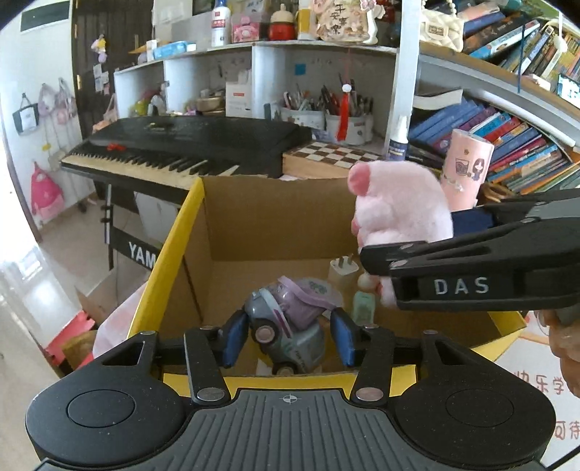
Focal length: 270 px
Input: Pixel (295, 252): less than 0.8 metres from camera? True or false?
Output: True.
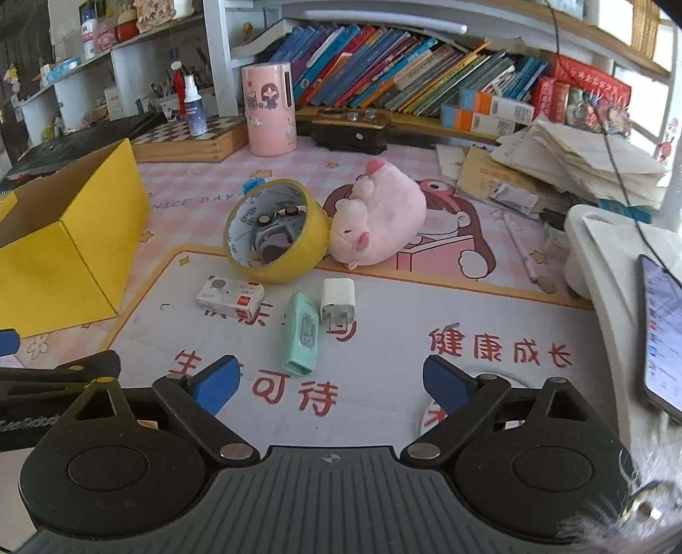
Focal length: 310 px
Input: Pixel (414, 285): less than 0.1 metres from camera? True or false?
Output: False.
